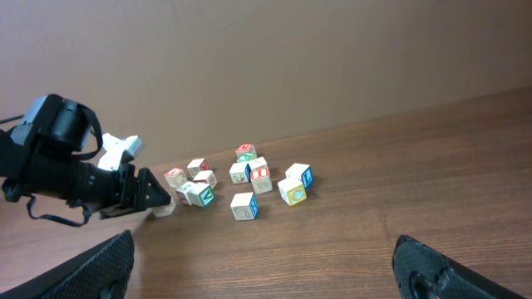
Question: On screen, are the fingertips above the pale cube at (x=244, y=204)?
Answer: No

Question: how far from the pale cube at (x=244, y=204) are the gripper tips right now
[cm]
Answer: Approximately 30.3 cm

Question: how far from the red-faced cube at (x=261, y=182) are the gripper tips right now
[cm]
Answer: Approximately 35.5 cm

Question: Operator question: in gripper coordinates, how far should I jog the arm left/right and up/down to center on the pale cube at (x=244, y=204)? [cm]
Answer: Left: 2.9 cm, then down: 16.6 cm

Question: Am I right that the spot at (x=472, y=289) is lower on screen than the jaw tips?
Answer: Yes

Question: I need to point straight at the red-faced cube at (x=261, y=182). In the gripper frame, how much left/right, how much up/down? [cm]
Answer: Left: 0.6 cm, then down: 16.6 cm

